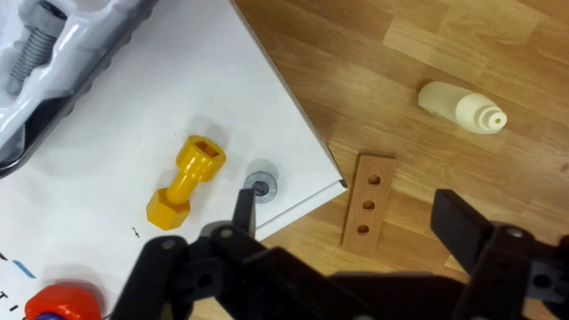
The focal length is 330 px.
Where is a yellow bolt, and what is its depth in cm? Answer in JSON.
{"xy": [184, 185], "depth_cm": 22.4}
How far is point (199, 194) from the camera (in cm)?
25.0
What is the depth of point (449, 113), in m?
0.279
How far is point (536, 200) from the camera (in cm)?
37.2
